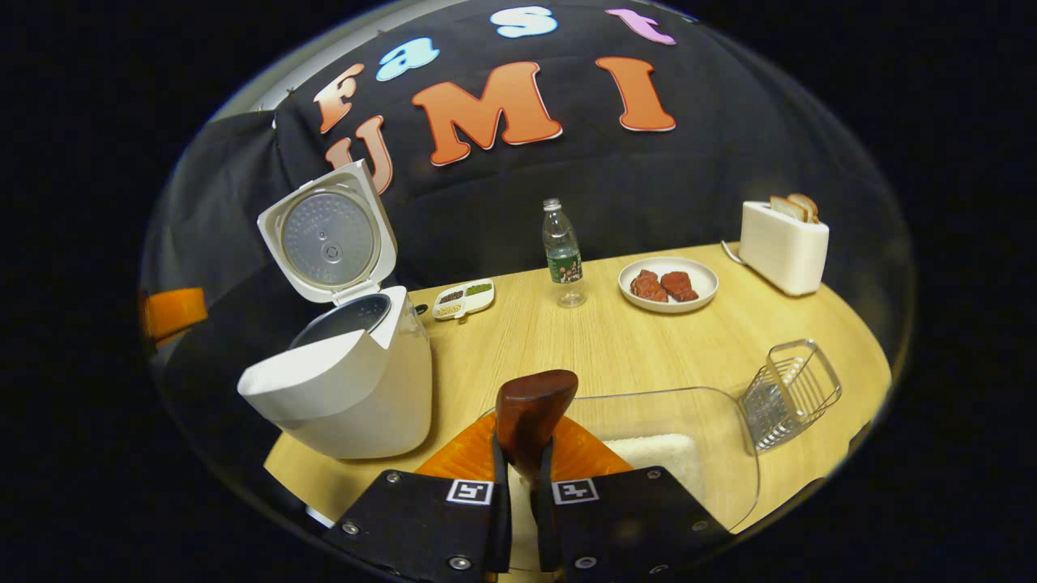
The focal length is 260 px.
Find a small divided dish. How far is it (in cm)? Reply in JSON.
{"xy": [466, 298], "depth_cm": 60.7}
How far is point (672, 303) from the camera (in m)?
0.401
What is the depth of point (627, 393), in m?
0.271
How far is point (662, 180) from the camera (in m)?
0.529
